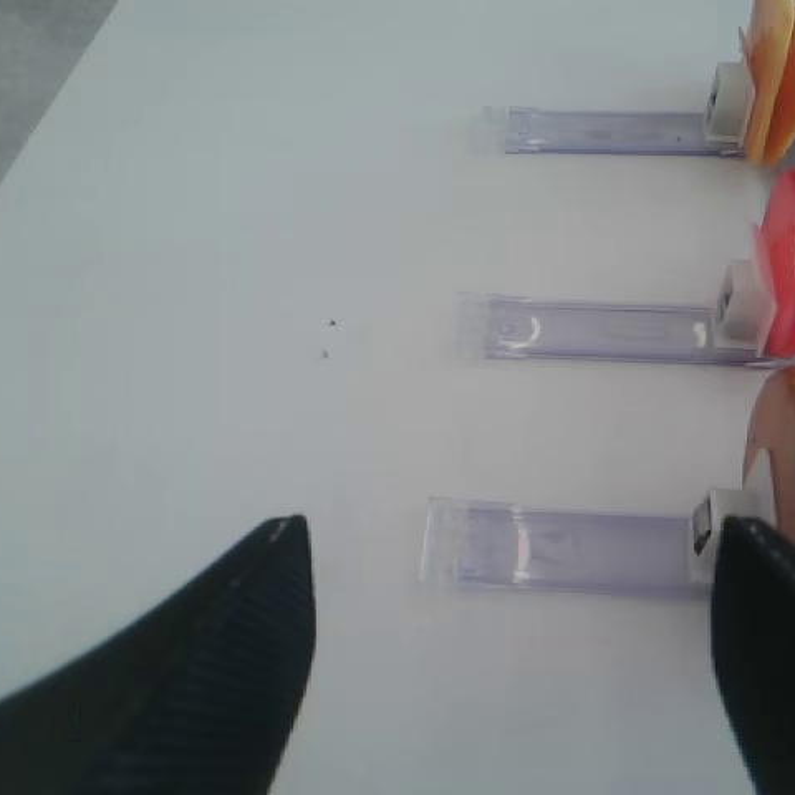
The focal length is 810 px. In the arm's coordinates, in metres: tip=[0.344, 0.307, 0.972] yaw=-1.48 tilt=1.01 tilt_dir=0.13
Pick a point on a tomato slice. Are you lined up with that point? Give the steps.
Tomato slice: pixel (794, 222)
Where the gripper would land if lowered vertically: (544, 786)
Offset right in the image ≈ 0.111 m
Offset up in the image ≈ 0.193 m
Image right, in the arm's axes = (cos(yaw), sin(yaw)) = (cos(-1.48), sin(-1.48)) = (0.091, -0.996)
Image up, in the arm's axes = (-sin(yaw), cos(yaw)) = (0.996, 0.091)
Move = offset right · image right + offset up · image up = 0.111 · (0.091, -0.996) + 0.193 · (0.996, 0.091) = (0.202, -0.093) m
New position = tip + move = (0.344, 0.307) + (0.202, -0.093) = (0.546, 0.214) m
Length of the move = √(0.202² + (-0.093)²) = 0.222 m
Lined up (within 0.02 m)? 0.222 ≥ 0.02, so no
